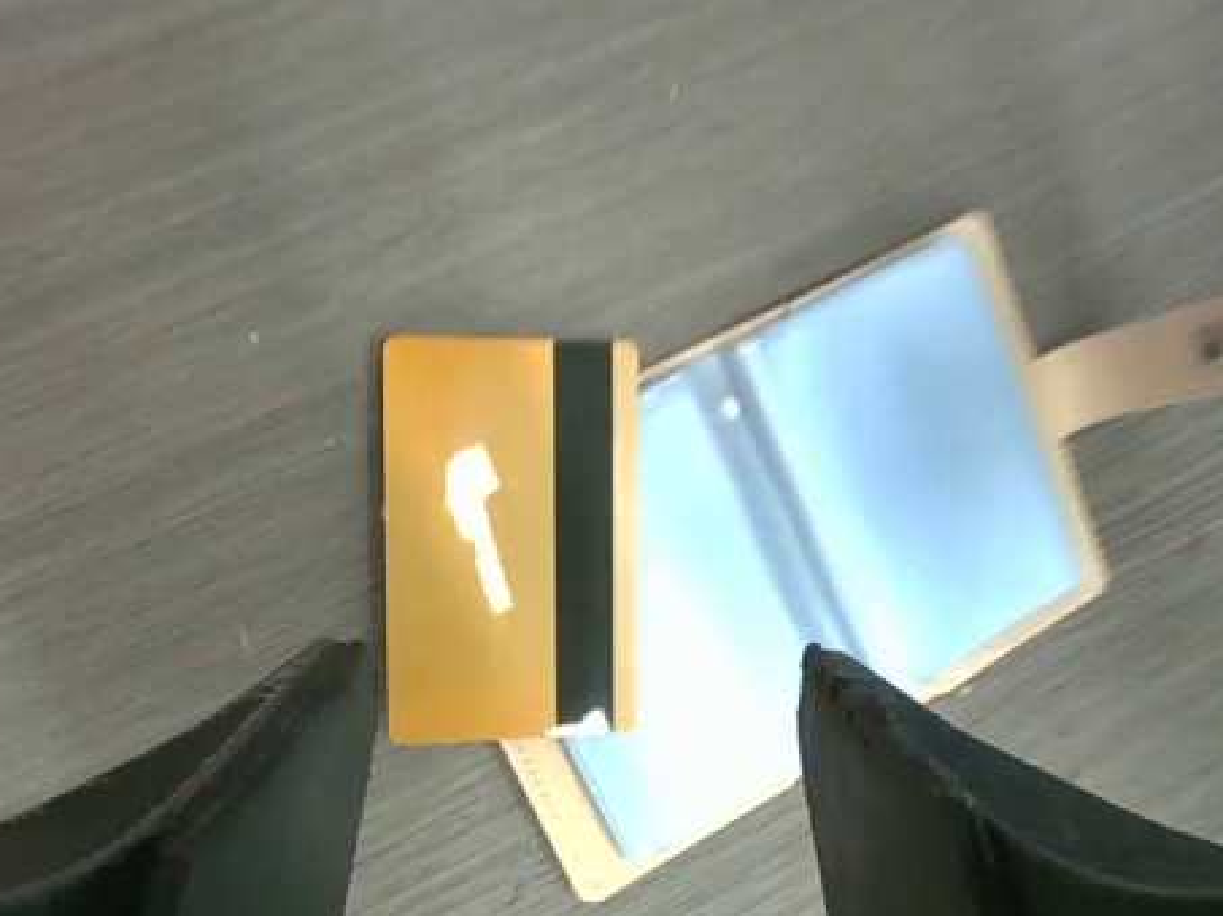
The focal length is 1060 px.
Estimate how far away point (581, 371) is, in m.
0.226
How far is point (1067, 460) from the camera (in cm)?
26.7
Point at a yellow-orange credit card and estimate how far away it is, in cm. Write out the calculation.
Pixel: (511, 525)
Edge pixels: (506, 737), (510, 340)
Span in the image = √((510 - 506)² + (737 - 340)²) = 397 px
Real span ≈ 8.4 cm
Distance = focal length × real span / span in the image = 1060 × 8.4 / 397 = 22.4 cm
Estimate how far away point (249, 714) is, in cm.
11.4
